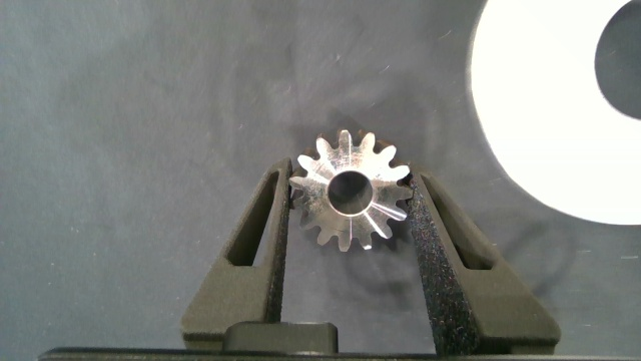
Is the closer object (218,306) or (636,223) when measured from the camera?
(218,306)

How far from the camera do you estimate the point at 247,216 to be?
9.3 centimetres

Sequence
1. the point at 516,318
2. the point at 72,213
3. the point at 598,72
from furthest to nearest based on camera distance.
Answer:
the point at 72,213 > the point at 598,72 > the point at 516,318

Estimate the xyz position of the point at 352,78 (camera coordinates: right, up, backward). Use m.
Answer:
(0.014, 0.045, -0.145)

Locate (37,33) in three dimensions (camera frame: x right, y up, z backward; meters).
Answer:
(-0.131, 0.068, -0.149)

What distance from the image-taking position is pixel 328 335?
2.39 inches

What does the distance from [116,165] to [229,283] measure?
11.9 centimetres

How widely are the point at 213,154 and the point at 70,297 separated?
11.0 centimetres

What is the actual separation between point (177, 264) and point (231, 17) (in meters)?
0.12

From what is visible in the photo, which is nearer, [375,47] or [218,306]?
[218,306]

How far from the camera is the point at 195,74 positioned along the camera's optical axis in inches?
5.83

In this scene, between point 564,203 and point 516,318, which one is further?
point 564,203

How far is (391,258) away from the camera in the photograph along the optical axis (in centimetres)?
15.7

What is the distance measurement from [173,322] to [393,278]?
0.12m

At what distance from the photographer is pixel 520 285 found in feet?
0.24

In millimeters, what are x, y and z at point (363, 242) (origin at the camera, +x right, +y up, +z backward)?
(16, -24, -125)

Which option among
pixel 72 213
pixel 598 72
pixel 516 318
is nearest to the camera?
pixel 516 318

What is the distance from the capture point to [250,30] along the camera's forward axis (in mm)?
144

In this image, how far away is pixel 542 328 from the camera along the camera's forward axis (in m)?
0.06

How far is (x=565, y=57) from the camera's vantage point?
0.13 metres

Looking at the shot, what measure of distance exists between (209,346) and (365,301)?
0.11 m

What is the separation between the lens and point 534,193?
14.4cm
